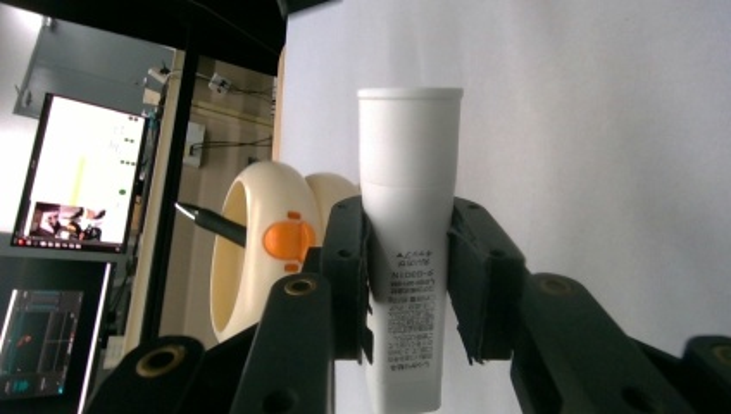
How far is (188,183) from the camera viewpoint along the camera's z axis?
4.660 feet

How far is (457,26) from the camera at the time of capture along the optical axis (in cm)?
22.0

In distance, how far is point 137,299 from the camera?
1162 millimetres

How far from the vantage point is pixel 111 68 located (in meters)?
2.596

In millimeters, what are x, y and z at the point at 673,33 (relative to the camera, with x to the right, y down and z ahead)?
(103, -58, 125)

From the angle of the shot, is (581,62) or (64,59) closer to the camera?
(581,62)

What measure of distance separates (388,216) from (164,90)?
182.8cm

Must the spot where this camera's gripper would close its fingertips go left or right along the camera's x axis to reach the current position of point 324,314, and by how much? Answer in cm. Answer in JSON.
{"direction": "left", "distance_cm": 1.6}

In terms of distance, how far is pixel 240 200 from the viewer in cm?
21.7

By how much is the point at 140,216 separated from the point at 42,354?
62.6 centimetres

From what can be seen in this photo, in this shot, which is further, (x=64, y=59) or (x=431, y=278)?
(x=64, y=59)

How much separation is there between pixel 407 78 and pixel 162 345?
23.5 cm

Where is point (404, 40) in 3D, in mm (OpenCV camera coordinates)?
(27, -120, 268)

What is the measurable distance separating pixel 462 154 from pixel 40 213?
5.980ft

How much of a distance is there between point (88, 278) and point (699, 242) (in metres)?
1.899

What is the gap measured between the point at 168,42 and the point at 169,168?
0.522 m

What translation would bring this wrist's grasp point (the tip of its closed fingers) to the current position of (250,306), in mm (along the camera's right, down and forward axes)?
(-59, 35, 46)

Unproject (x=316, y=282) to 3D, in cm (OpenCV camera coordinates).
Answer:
(-0.9, 1.4, 7.1)

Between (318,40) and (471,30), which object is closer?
(471,30)

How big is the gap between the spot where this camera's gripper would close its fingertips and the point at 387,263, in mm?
28

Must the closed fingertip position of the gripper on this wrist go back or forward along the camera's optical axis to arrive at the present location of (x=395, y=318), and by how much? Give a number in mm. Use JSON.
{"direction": "back", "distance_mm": 20}

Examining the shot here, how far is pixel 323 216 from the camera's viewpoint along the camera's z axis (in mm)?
179

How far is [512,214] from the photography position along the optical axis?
0.169 meters

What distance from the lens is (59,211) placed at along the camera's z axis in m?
1.479

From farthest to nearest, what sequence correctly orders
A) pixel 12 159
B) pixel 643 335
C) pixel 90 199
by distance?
pixel 12 159 > pixel 90 199 > pixel 643 335

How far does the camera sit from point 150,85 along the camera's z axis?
5.416 feet

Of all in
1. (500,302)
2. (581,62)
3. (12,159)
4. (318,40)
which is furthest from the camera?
(12,159)
